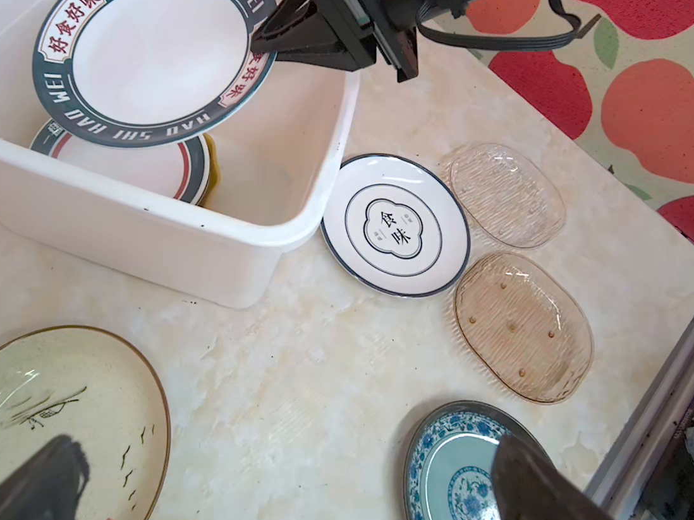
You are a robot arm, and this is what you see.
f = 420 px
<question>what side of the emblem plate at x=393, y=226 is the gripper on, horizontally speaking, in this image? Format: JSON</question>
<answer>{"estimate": "left"}</answer>
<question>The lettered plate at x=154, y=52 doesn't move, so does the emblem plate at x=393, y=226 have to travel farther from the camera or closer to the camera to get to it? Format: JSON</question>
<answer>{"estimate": "closer"}</answer>
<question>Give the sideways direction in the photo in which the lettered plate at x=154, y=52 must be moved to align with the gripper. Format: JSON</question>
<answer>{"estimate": "right"}</answer>
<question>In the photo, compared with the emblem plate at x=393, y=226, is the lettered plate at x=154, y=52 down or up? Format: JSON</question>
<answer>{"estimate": "up"}</answer>
